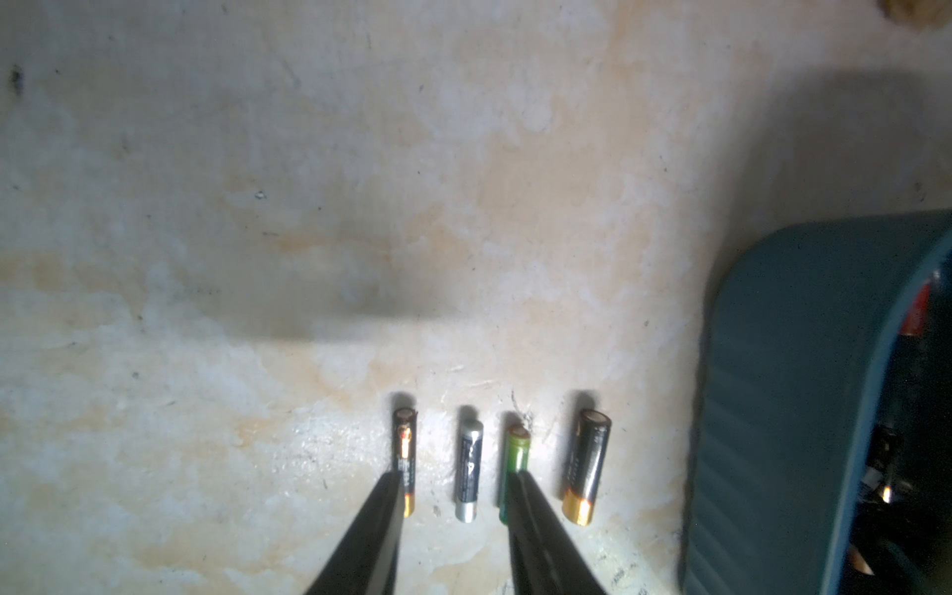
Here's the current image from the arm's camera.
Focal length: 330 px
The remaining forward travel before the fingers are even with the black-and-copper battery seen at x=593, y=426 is 1.8 inches.
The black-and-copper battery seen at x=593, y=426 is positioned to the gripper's right.
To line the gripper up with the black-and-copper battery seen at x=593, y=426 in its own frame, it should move 2.3 inches to the right and 1.0 inches down.
